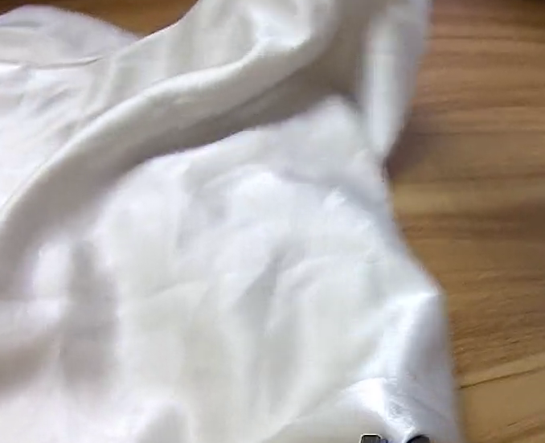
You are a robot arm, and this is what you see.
(1) Would you say the spot at <75, 74> or the spot at <101, 174> is farther from the camera? Tell me briefly.
Solution: The spot at <75, 74> sits farther back.
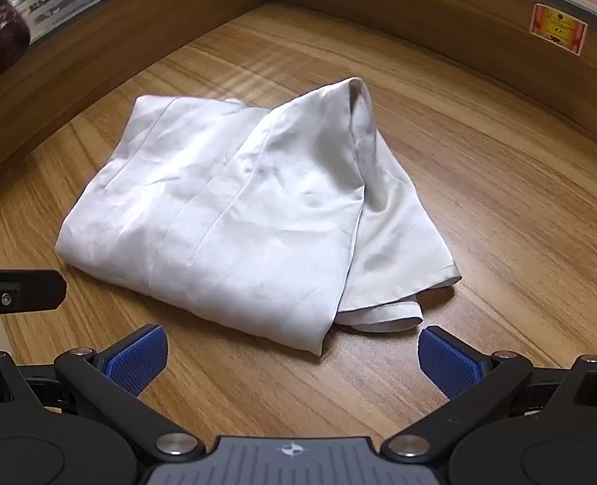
(2) Would you say the spot at <167, 54> or the spot at <170, 154> is farther from the camera? Tell me briefly.
Solution: The spot at <167, 54> sits farther back.
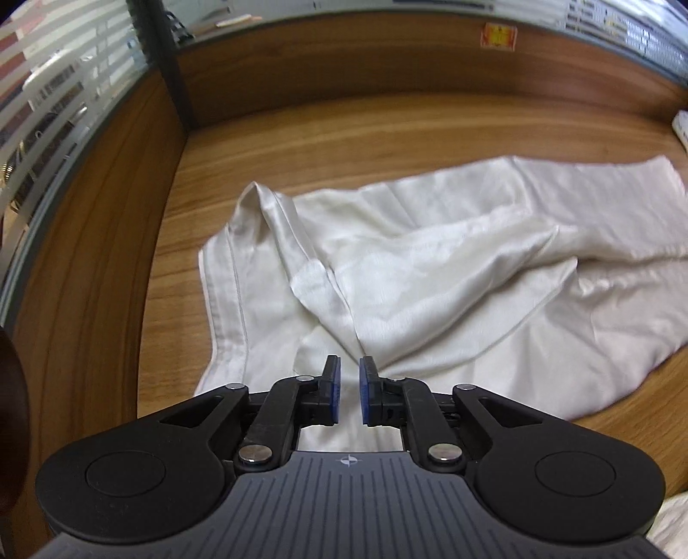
(3) Would you say the spot at <468, 228> or the spot at <274, 170> is farther from the camera? Tell me briefly.
Solution: The spot at <274, 170> sits farther back.
